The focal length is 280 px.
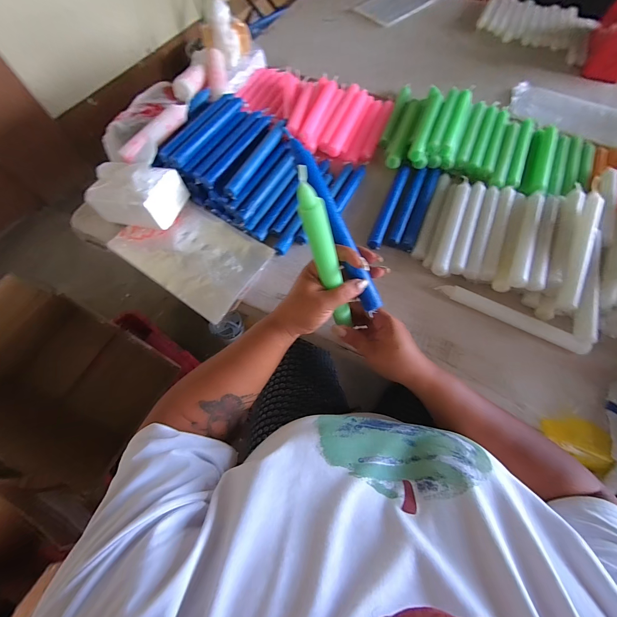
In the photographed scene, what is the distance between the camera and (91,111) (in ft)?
5.089

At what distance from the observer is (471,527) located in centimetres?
19.8

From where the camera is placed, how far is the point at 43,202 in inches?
60.62

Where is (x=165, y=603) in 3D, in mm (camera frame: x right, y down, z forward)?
(-76, 156, 150)

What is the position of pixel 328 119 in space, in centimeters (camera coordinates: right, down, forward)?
(4.1, -37.9, 56.9)

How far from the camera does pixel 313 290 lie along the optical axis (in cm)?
31.5

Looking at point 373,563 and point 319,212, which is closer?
point 373,563

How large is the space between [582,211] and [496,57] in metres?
0.586

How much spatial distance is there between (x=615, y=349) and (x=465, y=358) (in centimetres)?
20.6

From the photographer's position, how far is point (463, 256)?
436 mm

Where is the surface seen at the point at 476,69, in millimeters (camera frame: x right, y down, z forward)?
(432, -612, 727)

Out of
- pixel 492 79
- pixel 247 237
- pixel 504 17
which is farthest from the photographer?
pixel 504 17

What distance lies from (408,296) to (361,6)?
0.955m

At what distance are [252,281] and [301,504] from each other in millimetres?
327

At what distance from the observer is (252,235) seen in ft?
1.603

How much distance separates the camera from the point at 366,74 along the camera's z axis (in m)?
0.792

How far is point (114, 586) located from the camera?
162 mm

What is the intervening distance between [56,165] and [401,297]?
6.365 feet

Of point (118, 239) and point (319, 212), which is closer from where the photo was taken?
point (319, 212)

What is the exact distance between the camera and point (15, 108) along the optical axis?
1.256 m

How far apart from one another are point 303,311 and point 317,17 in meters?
1.024

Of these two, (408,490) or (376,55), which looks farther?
(376,55)

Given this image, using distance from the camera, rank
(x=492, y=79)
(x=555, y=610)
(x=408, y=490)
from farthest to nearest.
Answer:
(x=492, y=79) > (x=408, y=490) > (x=555, y=610)
